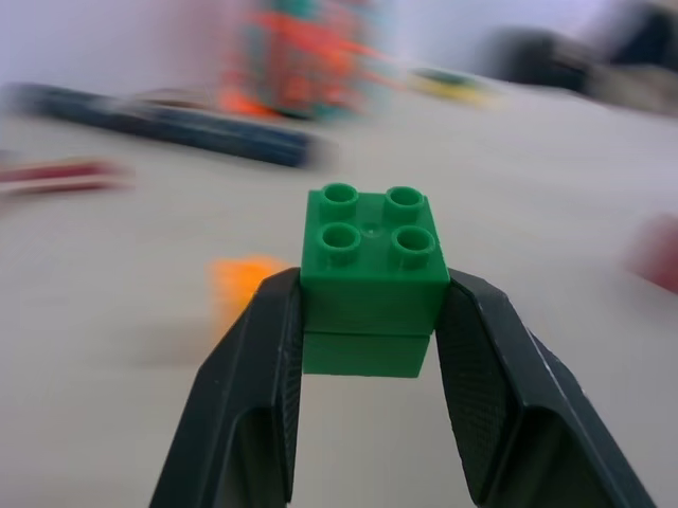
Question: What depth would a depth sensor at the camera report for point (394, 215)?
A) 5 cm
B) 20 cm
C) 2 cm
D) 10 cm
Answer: D

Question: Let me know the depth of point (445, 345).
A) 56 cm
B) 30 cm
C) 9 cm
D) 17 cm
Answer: C

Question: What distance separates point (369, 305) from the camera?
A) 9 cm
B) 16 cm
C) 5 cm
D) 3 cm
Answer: A

